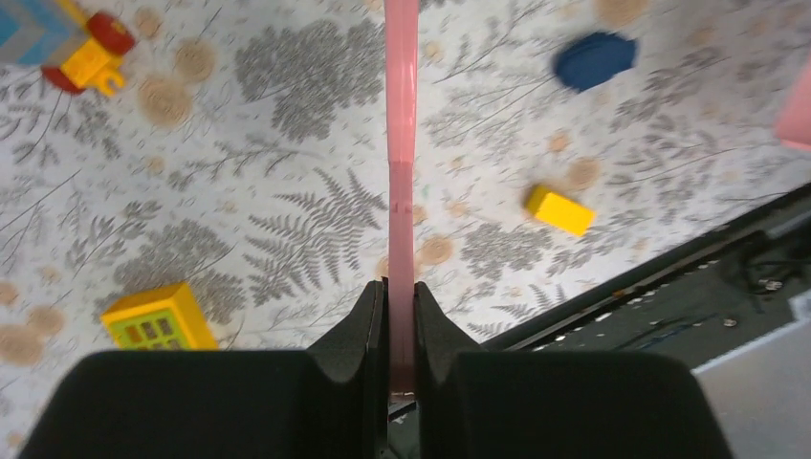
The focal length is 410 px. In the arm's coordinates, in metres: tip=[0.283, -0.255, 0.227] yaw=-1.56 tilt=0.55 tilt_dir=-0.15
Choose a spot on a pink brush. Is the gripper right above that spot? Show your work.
Pink brush: pixel (404, 310)
Spot straight below the gripper: (381, 174)
Error right in the picture: about -0.001 m
Error up in the picture: about 0.005 m (as if seen from straight overhead; perspective puts the point's pixel below the landing spot)
Picture right, in the arm's axes = (cos(yaw), sin(yaw)) = (cos(-1.56), sin(-1.56)) = (0.011, -1.000)
Picture up, in the arm's axes = (-sin(yaw), cos(yaw)) = (1.000, 0.011)
Move = error right * picture right + error up * picture up = -0.001 * (0.011, -1.000) + 0.005 * (1.000, 0.011) = (0.005, 0.001) m
Target = tip + move = (0.283, -0.255) + (0.005, 0.001) = (0.288, -0.254) m
Distance to move = sqrt(0.005^2 + 0.001^2) = 0.005 m
Lined up (within 0.02 m)? 0.005 < 0.02, so yes
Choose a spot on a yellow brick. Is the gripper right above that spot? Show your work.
Yellow brick: pixel (553, 209)
Spot straight below the gripper: (381, 174)
Error right in the picture: about 0.145 m
Error up in the picture: about -0.028 m
Picture right, in the arm's axes = (cos(yaw), sin(yaw)) = (cos(-1.56), sin(-1.56)) = (0.011, -1.000)
Picture up, in the arm's axes = (-sin(yaw), cos(yaw)) = (1.000, 0.011)
Move = error right * picture right + error up * picture up = 0.145 * (0.011, -1.000) + (-0.028) * (1.000, 0.011) = (-0.026, -0.145) m
Target = tip + move = (0.283, -0.255) + (-0.026, -0.145) = (0.257, -0.400) m
Distance to move = sqrt((-0.026)^2 + (-0.145)^2) = 0.147 m
Lined up (within 0.02 m)? 0.147 >= 0.02, so no
